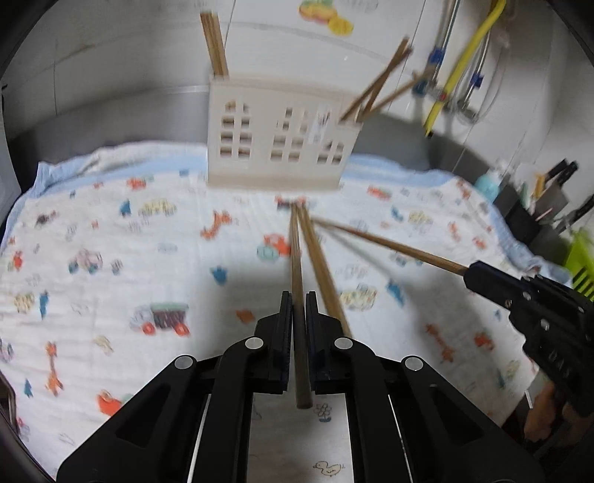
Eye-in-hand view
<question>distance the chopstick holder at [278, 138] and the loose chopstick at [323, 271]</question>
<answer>15.8 centimetres</answer>
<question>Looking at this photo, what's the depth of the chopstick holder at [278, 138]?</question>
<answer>24.6 centimetres</answer>
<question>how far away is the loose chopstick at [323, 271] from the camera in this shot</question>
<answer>21.8 centimetres</answer>
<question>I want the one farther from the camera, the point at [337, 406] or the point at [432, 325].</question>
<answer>The point at [432, 325]</answer>
